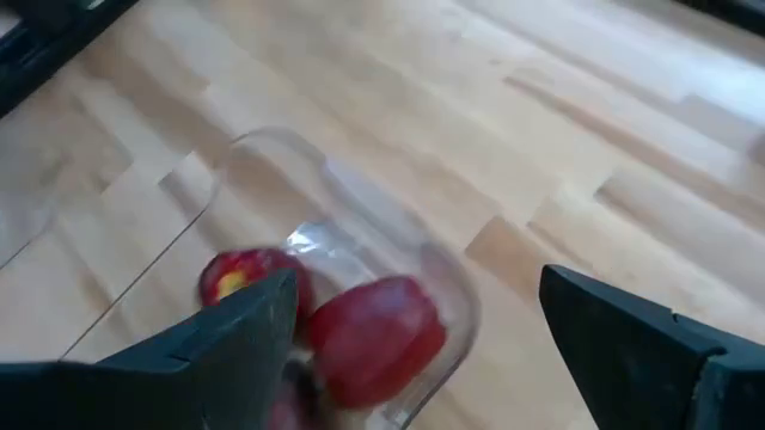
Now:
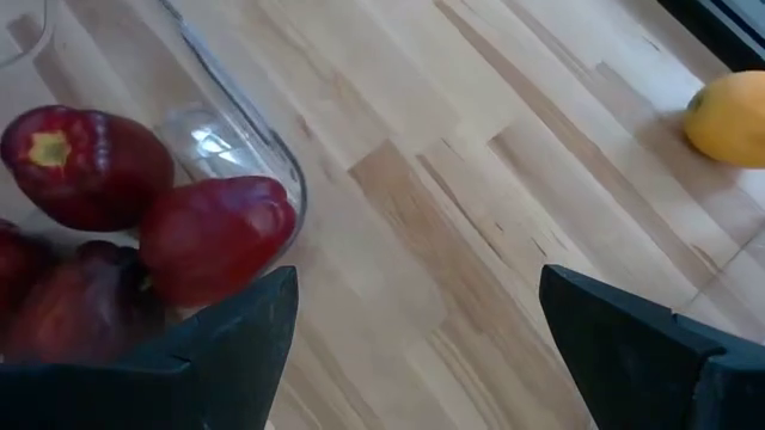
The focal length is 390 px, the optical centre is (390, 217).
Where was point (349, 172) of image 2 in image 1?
[467, 251]
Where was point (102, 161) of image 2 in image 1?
hidden
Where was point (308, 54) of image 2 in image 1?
[404, 153]
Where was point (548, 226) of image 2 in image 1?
[683, 267]
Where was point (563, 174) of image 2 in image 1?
[683, 212]
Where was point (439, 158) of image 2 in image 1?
[549, 221]
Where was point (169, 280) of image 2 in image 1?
[342, 386]
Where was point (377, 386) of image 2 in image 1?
out of view
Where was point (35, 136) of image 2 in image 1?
[222, 279]
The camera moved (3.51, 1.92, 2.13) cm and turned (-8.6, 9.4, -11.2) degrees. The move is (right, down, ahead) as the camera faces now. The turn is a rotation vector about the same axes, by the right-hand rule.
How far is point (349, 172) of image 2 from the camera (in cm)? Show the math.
Match in image 1: (467, 251)
Lens distortion: small
Without the rotation = (467, 251) rotated by (8.6, -9.4, 11.2) degrees = (400, 200)
Shift in x = 400 - 349 = 51 px
Pixels from centre = 400 - 390 = 10 px
Depth = (focal length * move right - pixels from centre * move ahead) / shift = (390 * 3.51 - 10 * 2.13) / 51 = (1368.9 - 21.3) / 51 = 1347.6 / 51 = 26.4 cm
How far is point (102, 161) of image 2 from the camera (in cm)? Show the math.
Match in image 1: hidden, so can't triangulate
Estimated depth: about 18.8 cm
